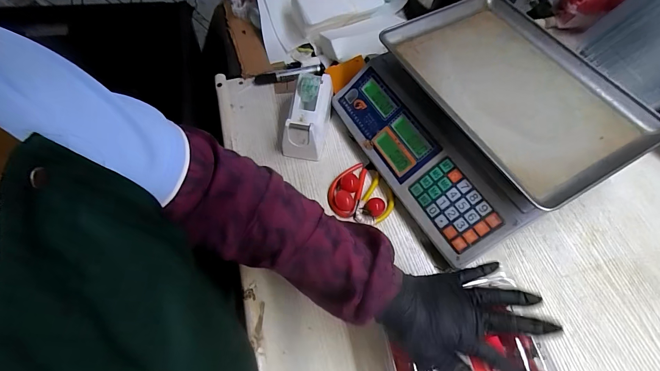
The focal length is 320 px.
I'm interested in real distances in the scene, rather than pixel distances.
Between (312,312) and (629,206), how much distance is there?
498 millimetres

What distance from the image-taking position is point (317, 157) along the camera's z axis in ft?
1.719

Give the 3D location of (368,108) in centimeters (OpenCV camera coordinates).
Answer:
(6.1, -12.2, 51.2)

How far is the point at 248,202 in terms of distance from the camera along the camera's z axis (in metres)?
0.287

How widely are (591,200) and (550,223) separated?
79 mm

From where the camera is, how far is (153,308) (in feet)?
0.699

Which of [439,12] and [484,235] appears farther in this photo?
[439,12]

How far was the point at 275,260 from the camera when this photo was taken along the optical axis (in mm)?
321

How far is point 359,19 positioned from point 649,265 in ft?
2.039

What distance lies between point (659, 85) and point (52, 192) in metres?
0.725

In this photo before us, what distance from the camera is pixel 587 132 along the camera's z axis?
1.361ft

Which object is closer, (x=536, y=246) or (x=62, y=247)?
(x=62, y=247)

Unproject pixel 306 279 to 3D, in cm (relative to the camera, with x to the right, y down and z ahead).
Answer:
(-2.4, 9.6, 33.0)

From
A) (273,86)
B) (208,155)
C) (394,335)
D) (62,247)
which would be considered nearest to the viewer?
(62,247)

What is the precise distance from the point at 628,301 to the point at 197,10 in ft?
3.223

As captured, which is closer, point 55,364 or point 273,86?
point 55,364

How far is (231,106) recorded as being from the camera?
23.42 inches

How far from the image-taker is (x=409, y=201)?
0.460 m

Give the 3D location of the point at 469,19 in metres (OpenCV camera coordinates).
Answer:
(0.219, -0.261, 0.509)

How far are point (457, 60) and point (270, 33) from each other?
1.344 feet

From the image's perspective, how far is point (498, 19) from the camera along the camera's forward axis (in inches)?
19.85

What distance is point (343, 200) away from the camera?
18.94 inches

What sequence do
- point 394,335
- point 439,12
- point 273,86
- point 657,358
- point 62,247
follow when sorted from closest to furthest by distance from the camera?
point 62,247 < point 394,335 < point 657,358 < point 439,12 < point 273,86
